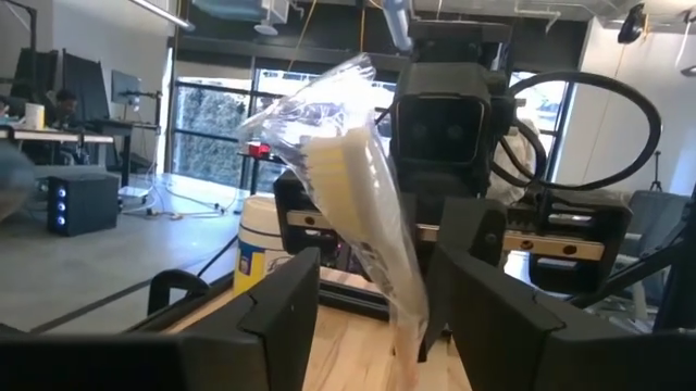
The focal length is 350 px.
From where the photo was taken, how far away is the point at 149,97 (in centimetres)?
414.1

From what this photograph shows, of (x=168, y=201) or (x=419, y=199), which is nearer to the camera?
(x=419, y=199)

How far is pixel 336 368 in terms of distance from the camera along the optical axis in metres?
0.483

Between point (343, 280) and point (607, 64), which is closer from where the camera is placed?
point (343, 280)

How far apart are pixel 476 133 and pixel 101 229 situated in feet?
12.578

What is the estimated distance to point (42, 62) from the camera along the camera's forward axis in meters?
3.320

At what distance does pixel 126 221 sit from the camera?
3588 millimetres

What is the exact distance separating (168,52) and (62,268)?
375.0 cm

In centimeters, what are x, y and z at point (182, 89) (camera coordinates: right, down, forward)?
(-244.6, -159.4, 509.9)

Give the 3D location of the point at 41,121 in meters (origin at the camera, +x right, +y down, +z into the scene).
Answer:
(-2.489, -0.629, 2.814)

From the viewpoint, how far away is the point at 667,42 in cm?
393.9

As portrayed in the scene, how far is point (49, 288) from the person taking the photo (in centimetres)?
211.9

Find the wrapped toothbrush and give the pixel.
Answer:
[364, 206]

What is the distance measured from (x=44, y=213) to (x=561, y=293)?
4.212 meters

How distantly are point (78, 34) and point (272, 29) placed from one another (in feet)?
7.320

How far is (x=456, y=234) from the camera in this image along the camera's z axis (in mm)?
168

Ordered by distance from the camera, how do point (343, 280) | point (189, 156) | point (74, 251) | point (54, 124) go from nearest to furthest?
point (343, 280) < point (74, 251) < point (54, 124) < point (189, 156)

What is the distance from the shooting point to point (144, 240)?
3.134 meters
